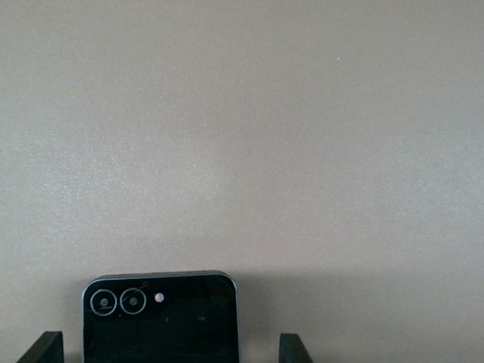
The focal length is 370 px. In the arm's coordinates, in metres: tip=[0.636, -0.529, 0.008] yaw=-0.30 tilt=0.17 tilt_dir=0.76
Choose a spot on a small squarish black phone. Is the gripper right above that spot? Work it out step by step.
Small squarish black phone: pixel (163, 349)
Where the gripper would land: (172, 341)
Error right in the image ≈ -0.005 m
Error up in the image ≈ -0.001 m
Image right, in the arm's axes = (cos(yaw), sin(yaw)) = (cos(-0.30), sin(-0.30)) = (0.955, -0.296)
Image up, in the arm's axes = (-sin(yaw), cos(yaw)) = (0.296, 0.955)
Move = error right · image right + error up · image up = -0.005 · (0.955, -0.296) + (-0.001) · (0.296, 0.955) = (-0.005, 0.001) m
Goal = tip + move = (0.636, -0.529) + (-0.005, 0.001) = (0.631, -0.528) m
Distance to move = √((-0.005)² + 0.001²) = 0.005 m
Lined up (within 0.02 m)? 0.005 < 0.02, so yes
